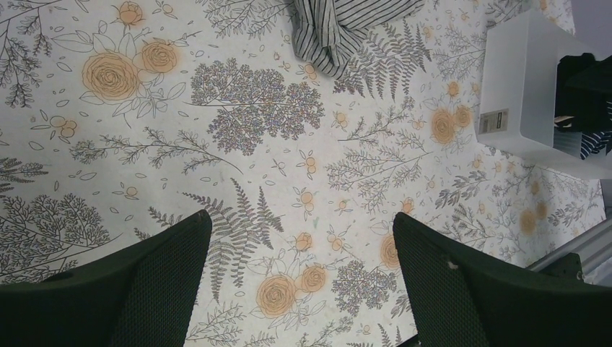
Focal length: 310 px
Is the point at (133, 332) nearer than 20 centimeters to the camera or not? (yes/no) Yes
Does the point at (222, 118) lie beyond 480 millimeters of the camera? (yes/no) No
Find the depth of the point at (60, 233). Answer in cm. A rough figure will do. It's roughly 23 centimeters from the lens.
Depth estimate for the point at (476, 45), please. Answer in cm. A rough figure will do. About 43 centimeters.
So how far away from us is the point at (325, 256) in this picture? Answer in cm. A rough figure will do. The point at (325, 256) sits about 32 centimeters away.
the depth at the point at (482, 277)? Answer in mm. It's 75 millimeters away.
